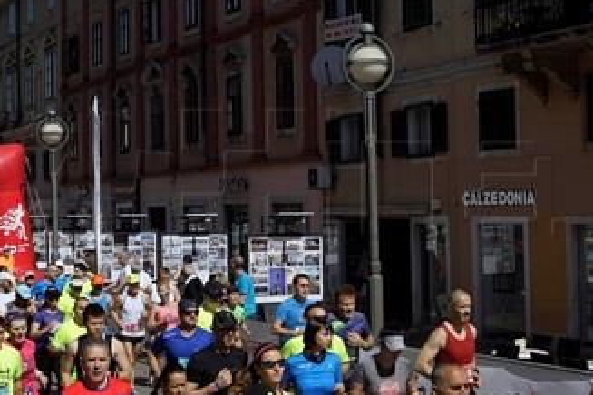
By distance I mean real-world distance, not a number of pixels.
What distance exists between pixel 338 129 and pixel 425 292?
5.04 m

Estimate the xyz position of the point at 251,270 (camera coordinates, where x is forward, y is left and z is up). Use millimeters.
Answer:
(24048, 863, -1390)

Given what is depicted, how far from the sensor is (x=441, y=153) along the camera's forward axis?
25767 millimetres

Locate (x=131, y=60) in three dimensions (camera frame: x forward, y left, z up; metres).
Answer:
(44.33, 5.80, 4.81)

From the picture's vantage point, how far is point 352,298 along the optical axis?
13224 millimetres

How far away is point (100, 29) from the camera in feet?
156

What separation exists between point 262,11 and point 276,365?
26.4 meters

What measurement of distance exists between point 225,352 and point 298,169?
21723 millimetres

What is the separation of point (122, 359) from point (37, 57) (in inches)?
1795

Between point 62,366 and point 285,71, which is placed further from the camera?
point 285,71

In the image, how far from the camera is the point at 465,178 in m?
25.0

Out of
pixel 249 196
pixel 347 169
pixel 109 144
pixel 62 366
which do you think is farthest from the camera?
pixel 109 144

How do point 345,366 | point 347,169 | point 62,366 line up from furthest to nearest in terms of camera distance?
1. point 347,169
2. point 62,366
3. point 345,366

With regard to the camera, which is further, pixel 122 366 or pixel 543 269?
pixel 543 269

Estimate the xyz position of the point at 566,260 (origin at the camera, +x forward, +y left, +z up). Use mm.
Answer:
(22055, -4660, -1077)

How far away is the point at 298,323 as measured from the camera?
14.9 m

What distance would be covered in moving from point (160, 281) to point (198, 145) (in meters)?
16.7

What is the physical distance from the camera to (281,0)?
32785 millimetres

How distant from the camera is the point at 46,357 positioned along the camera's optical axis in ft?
47.7

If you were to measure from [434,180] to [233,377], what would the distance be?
16323mm

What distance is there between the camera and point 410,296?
27077mm

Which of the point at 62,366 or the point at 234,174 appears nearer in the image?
the point at 62,366

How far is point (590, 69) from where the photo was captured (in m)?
21.4
